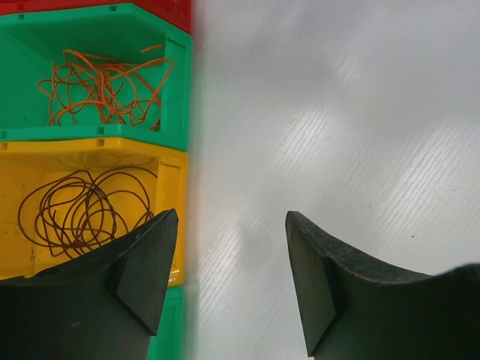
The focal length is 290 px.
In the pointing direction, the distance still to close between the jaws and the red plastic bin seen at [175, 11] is 225 millimetres.
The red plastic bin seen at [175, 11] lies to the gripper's left.
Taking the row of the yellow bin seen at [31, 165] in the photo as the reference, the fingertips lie below it.
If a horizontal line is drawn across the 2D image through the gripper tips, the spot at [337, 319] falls below it.
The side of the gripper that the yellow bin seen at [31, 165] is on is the left.
